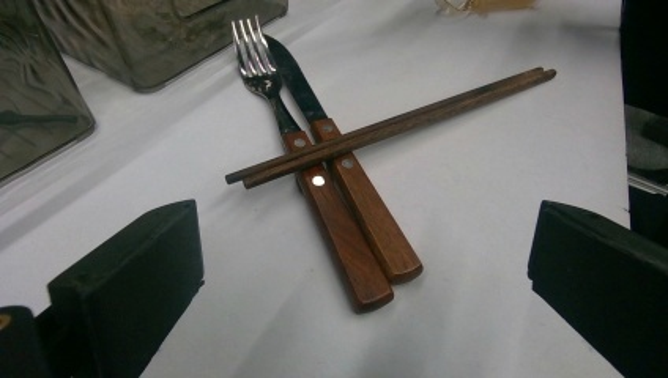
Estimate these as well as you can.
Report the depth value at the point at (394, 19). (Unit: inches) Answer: 11.8 in
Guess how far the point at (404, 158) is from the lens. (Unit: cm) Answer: 19.0 cm
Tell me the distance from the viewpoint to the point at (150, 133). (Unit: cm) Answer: 18.4 cm
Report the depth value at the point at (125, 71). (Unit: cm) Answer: 19.5 cm
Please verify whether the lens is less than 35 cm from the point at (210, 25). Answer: yes
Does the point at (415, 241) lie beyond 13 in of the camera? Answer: no
